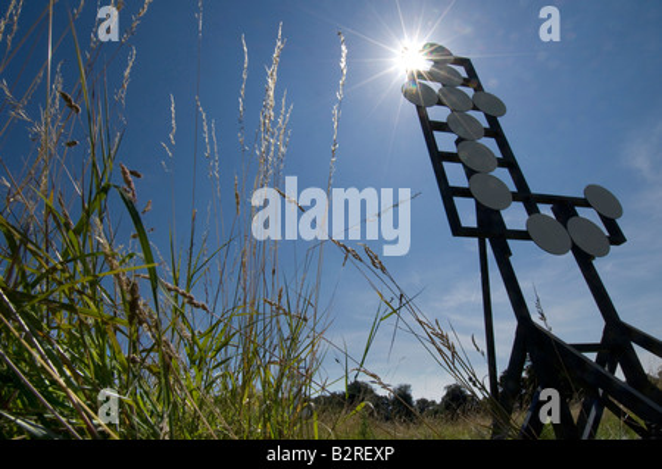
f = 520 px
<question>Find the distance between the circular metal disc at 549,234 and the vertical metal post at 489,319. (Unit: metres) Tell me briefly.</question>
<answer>Approximately 1.00 meters.</answer>
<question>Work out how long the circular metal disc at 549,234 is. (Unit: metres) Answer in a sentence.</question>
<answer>I'd guess 0.47 meters.</answer>
